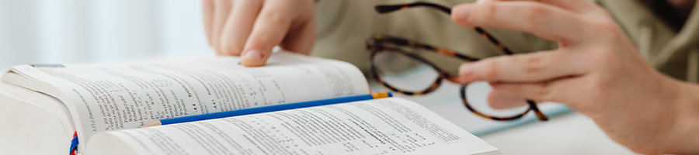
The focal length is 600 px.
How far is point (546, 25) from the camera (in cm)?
39.5
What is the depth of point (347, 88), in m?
0.426
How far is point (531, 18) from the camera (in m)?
0.394
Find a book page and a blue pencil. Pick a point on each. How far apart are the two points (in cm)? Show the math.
Book page: pixel (189, 86), depth ~ 37.6 cm
Blue pencil: pixel (269, 108), depth ~ 37.5 cm
Difference in the image plane ~ 5.2 cm
Depth difference = 37.6 - 37.5 = 0.1 cm
Distance = sqrt(difference in the image plane**2 + depth difference**2) = sqrt(5.2**2 + 0.1**2) = 5.2 cm
